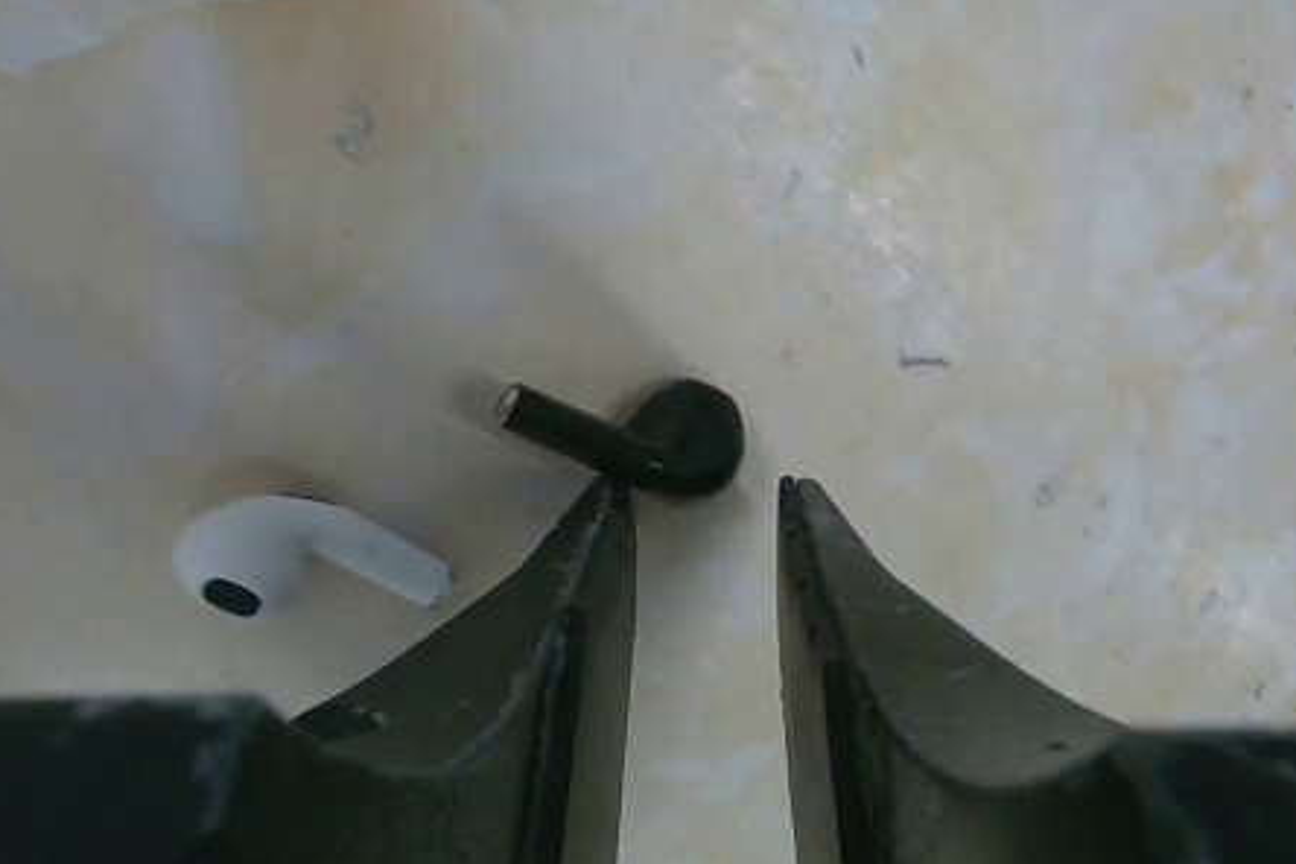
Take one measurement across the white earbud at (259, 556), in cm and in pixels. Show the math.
Physical span ≈ 2.8 cm
Endpoints: (173, 562), (415, 546)
Apparent span = √((415 − 173)² + (562 − 546)²) = 243 px
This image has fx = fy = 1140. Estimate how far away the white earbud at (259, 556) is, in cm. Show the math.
Depth = focal length × physical span / apparent span = 1140 × 2.8 / 243 = 13.1 cm
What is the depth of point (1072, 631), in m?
0.180
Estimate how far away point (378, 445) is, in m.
0.142
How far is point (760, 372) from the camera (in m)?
0.156
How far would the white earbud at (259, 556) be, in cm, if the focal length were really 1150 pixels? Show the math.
Depth = focal length × physical span / apparent span = 1150 × 2.8 / 243 = 13.3 cm
